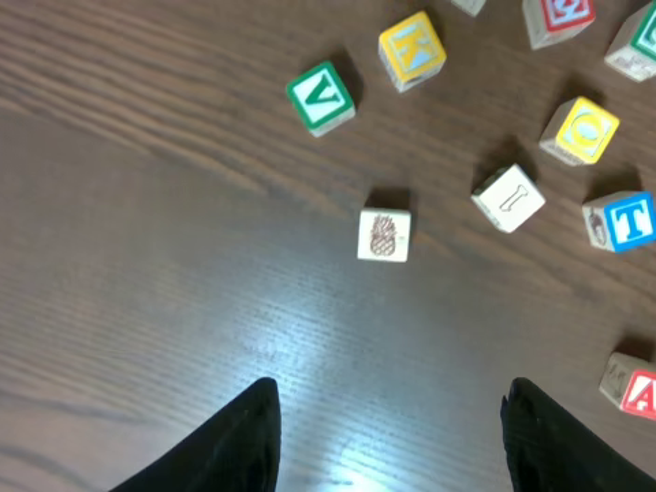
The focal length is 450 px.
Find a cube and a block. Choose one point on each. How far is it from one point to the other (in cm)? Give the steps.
Cube: pixel (651, 41), depth ≈ 25.8 cm
Block: pixel (410, 48), depth ≈ 25.5 cm
Gap across the image ≈ 14.1 cm
Depth gap = 25.8 - 25.5 = 0.3 cm
Total distance = √(gap across the image² + depth gap²) = √(14.1² + 0.3²) = 14.1 cm
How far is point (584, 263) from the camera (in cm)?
30.5
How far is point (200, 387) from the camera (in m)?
0.312
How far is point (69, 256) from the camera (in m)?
0.297
